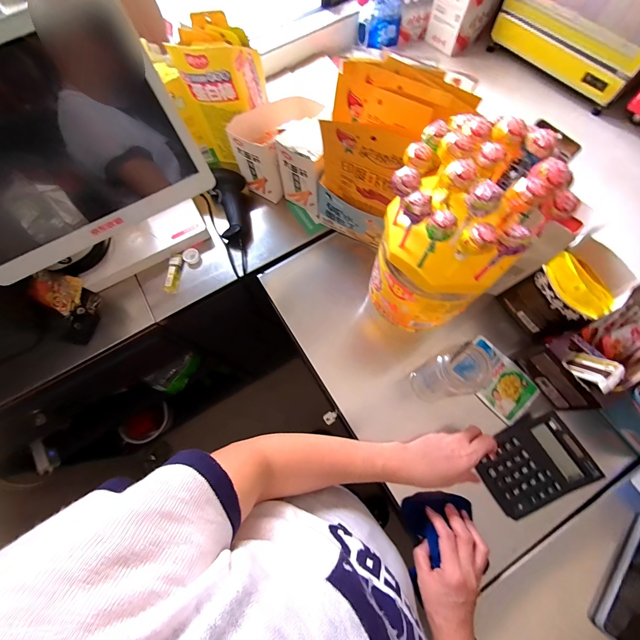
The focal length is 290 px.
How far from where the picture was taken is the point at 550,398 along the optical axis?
1.507 feet

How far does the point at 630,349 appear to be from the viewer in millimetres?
443

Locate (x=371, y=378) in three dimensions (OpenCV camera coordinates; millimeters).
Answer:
(152, 173, 859)

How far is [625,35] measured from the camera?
1.445 metres

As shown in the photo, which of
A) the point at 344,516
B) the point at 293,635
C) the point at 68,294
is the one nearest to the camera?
the point at 293,635

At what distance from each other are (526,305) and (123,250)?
714mm

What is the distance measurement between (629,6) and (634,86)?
0.354 m

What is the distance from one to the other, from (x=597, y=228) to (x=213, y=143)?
2526mm

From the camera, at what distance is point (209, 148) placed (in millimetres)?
601

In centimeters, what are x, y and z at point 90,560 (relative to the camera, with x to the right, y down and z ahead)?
(-10.9, 11.5, 13.9)

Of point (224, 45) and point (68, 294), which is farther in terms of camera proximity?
point (68, 294)

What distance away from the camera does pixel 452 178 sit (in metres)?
0.232

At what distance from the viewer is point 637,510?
0.418 m

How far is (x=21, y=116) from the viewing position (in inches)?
35.95

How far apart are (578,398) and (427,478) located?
0.249m

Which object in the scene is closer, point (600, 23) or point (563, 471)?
point (563, 471)

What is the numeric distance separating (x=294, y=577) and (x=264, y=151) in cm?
55.7

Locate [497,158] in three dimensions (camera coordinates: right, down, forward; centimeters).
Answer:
(14.1, -12.8, 23.1)

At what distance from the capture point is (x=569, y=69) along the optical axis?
166.5 cm

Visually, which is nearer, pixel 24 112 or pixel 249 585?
pixel 249 585

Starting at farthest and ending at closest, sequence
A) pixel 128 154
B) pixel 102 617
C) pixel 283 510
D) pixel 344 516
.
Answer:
1. pixel 128 154
2. pixel 344 516
3. pixel 283 510
4. pixel 102 617

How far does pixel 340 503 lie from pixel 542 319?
1.380 ft

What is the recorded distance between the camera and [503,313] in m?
0.529
